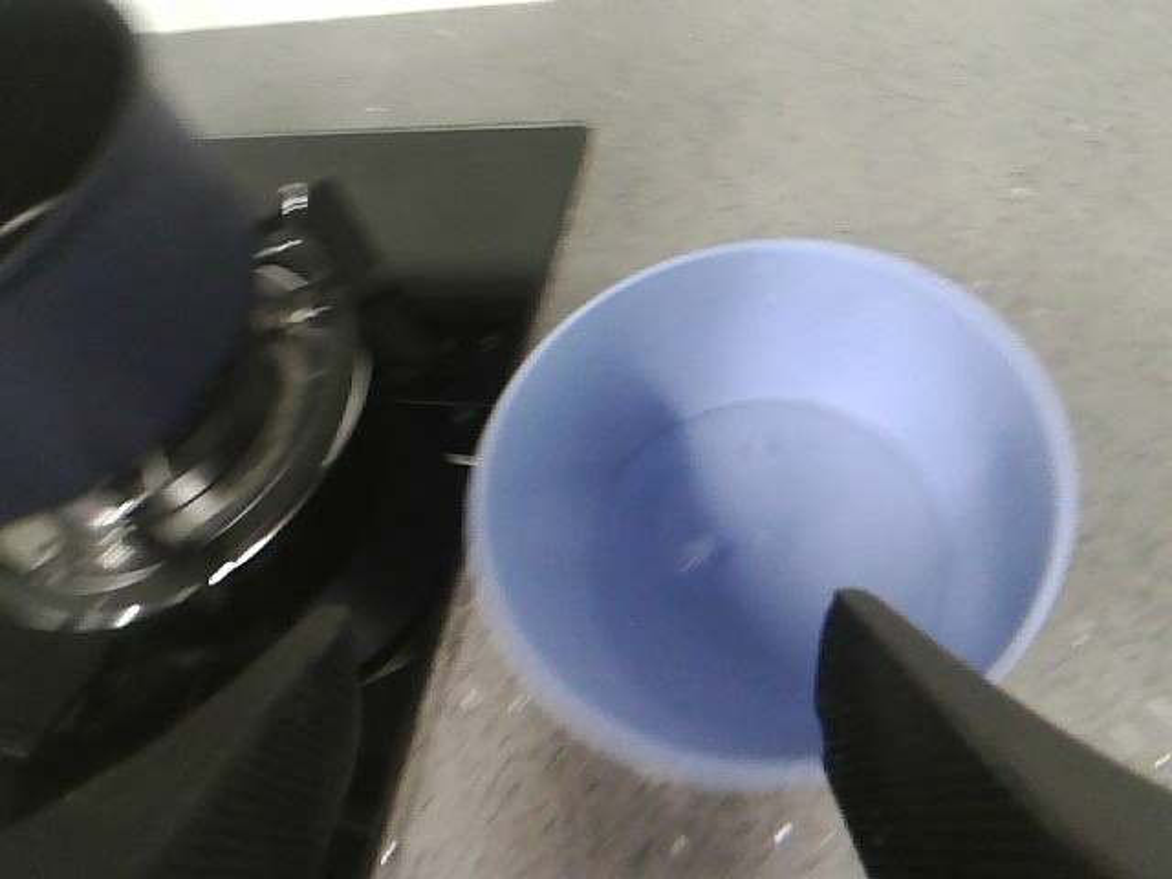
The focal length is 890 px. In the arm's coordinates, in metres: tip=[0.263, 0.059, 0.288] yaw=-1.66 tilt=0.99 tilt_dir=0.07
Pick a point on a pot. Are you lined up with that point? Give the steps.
Pot: pixel (92, 295)
Going straight down, the gripper lands at: (745, 864)
Offset right in the picture ≈ -0.146 m
Offset up in the picture ≈ 0.132 m
Picture right, in the arm's axes = (cos(yaw), sin(yaw)) = (cos(-1.66), sin(-1.66)) = (-0.089, -0.996)
Picture up, in the arm's axes = (-sin(yaw), cos(yaw)) = (0.996, -0.089)
Move = offset right · picture right + offset up · picture up = -0.146 · (-0.089, -0.996) + 0.132 · (0.996, -0.089) = (0.144, 0.134) m
Goal = tip + move = (0.263, 0.059) + (0.144, 0.134) = (0.407, 0.193) m
Length of the move = √(0.144² + 0.134²) = 0.197 m
Lined up (within 0.02 m)? 0.197 ≥ 0.02, so no
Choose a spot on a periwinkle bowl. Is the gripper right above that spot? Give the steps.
Periwinkle bowl: pixel (770, 497)
Going straight down, the gripper lands at: (745, 864)
Offset right in the picture ≈ 0.023 m
Offset up in the picture ≈ 0.103 m
Picture right, in the arm's axes = (cos(yaw), sin(yaw)) = (cos(-1.66), sin(-1.66)) = (-0.089, -0.996)
Picture up, in the arm's axes = (-sin(yaw), cos(yaw)) = (0.996, -0.089)
Move = offset right · picture right + offset up · picture up = 0.023 · (-0.089, -0.996) + 0.103 · (0.996, -0.089) = (0.101, -0.032) m
Goal = tip + move = (0.263, 0.059) + (0.101, -0.032) = (0.364, 0.027) m
Length of the move = √(0.101² + (-0.032)²) = 0.106 m
Lined up (within 0.02 m)? 0.106 ≥ 0.02, so no
